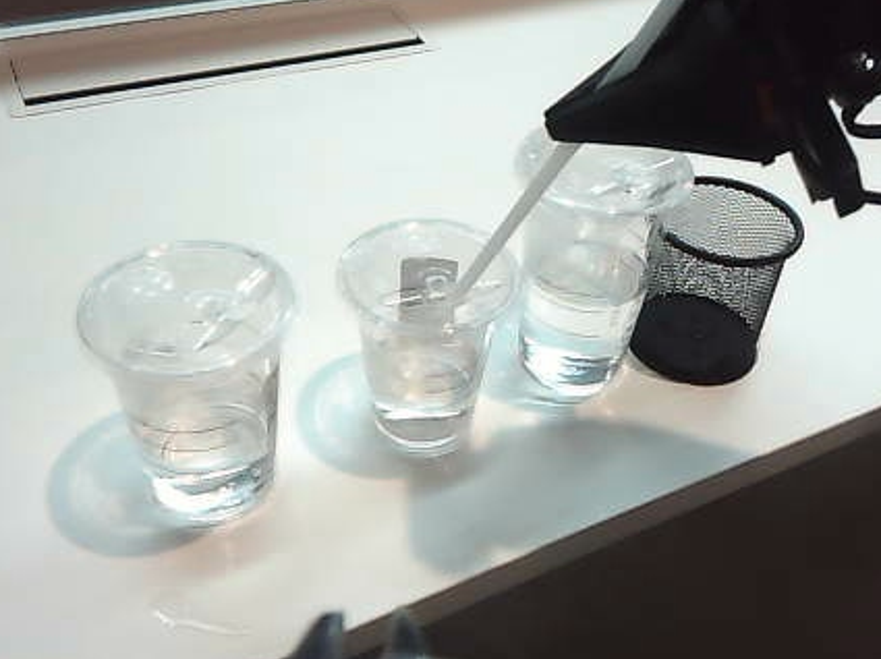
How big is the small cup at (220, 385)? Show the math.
Real size: about 13.8 cm
Endpoints: (156, 247), (268, 488)
Apparent size = sqrt((268 - 156)^2 + (488 - 247)^2) = 266 px
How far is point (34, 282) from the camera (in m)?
0.625
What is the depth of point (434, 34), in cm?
97.0
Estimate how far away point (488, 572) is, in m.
0.474
